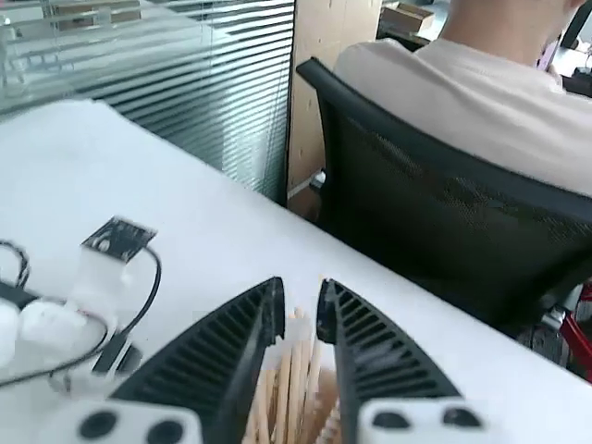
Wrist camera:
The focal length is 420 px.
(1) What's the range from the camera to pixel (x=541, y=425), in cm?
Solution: The depth is 40.3 centimetres.
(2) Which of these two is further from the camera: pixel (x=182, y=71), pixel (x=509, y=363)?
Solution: The more distant is pixel (x=182, y=71).
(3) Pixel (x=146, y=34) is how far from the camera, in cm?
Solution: Roughly 83.7 centimetres from the viewpoint.
